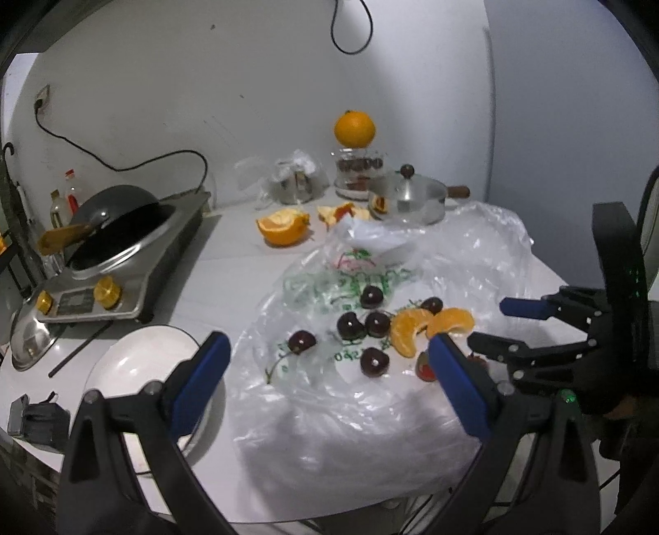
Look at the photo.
Tell me how far into the scene pixel (x=513, y=333) sits, measured from the camera.
=> 227 mm
how far away is the white plate from the camera in this shot
=> 225 mm
So how far away from us is pixel (x=129, y=349) in this picture?
=> 229 mm
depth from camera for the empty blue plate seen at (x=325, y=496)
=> I can't tell, because I don't see any empty blue plate.
Where in the image can you see the desk?
=> (x=231, y=280)
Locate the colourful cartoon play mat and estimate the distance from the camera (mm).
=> No colourful cartoon play mat in view, so I can't say.
